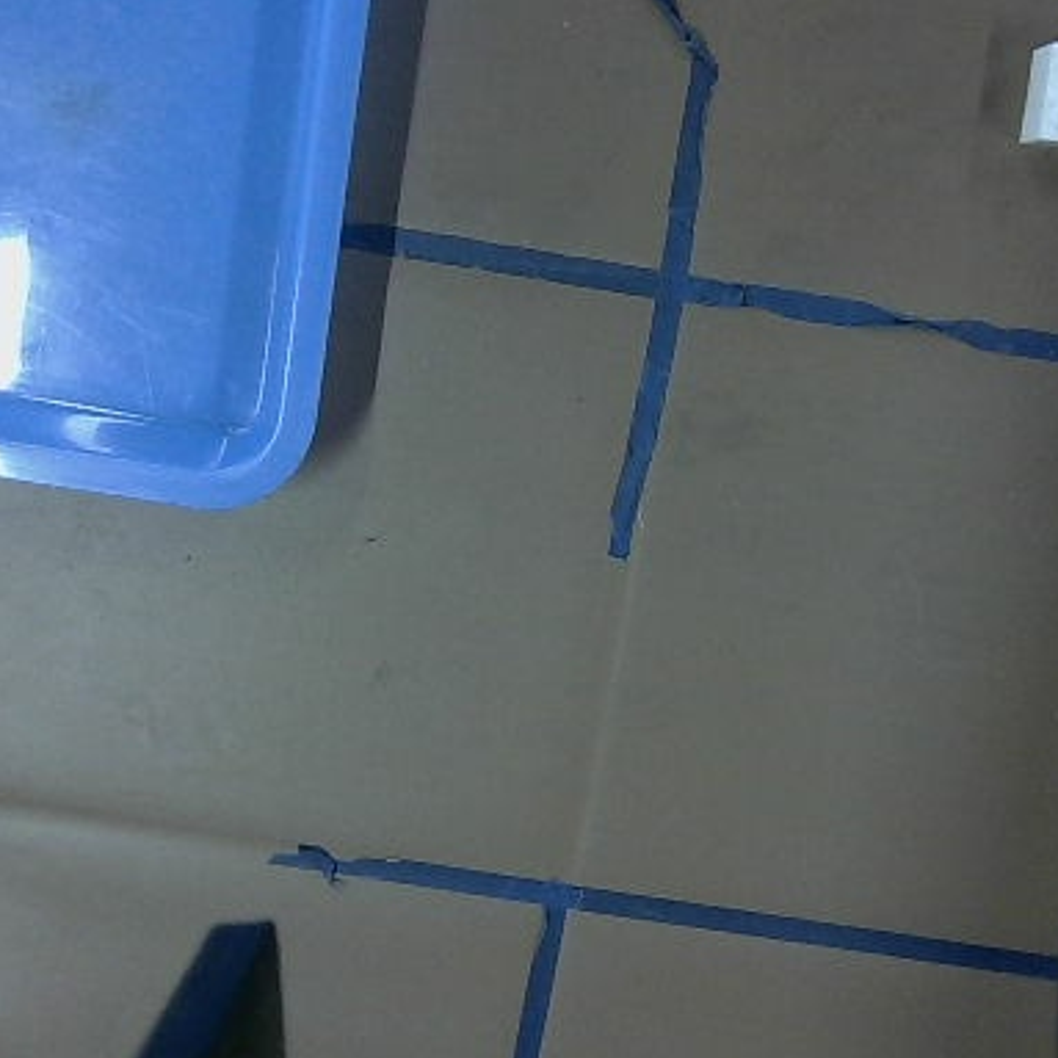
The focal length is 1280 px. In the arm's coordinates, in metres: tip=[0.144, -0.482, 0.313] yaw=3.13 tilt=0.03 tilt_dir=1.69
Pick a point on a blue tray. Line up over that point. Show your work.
Blue tray: at (20, 75)
Where the gripper would land: (601, 533)
Gap right in the picture ≈ -0.201 m
Gap up in the picture ≈ 0.166 m
Picture right, in the arm's axes = (cos(yaw), sin(yaw)) = (cos(3.13), sin(3.13)) = (-1.000, 0.012)
Picture up, in the arm's axes = (-sin(yaw), cos(yaw)) = (-0.012, -1.000)
Move = gap right · picture right + gap up · picture up = -0.201 · (-1.000, 0.012) + 0.166 · (-0.012, -1.000) = (0.199, -0.168) m
Goal = tip + move = (0.144, -0.482) + (0.199, -0.168) = (0.343, -0.650) m
Distance to move = √(0.199² + (-0.168)²) = 0.260 m
Lined up before moving (within 0.02 m)? 0.260 ≥ 0.02, so no
